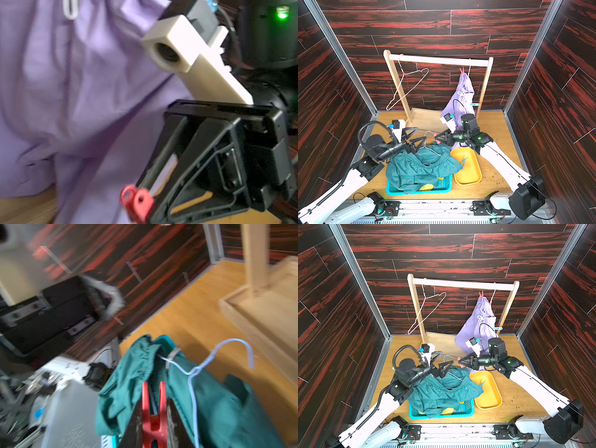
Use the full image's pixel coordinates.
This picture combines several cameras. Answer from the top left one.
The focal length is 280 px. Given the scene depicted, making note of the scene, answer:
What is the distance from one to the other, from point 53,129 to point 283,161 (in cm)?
32.6

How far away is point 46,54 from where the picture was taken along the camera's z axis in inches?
15.03

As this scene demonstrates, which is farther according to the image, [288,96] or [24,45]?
[24,45]

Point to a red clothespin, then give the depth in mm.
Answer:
(136, 204), 172 mm

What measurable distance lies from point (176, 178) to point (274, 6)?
14.9cm

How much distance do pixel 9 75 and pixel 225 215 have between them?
39.7cm

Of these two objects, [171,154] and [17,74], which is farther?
[17,74]

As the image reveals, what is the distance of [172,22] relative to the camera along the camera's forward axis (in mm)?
177

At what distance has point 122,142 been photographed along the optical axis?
0.375 m

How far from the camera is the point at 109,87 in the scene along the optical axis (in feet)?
1.169

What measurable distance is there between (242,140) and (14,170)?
0.440 m

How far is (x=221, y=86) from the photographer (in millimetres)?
205

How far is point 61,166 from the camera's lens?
466 millimetres

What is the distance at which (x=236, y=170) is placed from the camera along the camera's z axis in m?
0.190

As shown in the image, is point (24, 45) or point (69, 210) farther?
point (69, 210)

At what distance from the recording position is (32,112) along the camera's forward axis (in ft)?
1.389

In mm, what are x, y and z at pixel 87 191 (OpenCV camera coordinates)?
(-85, 101, 393)

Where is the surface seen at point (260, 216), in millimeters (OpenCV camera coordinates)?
(259, 224, 699)
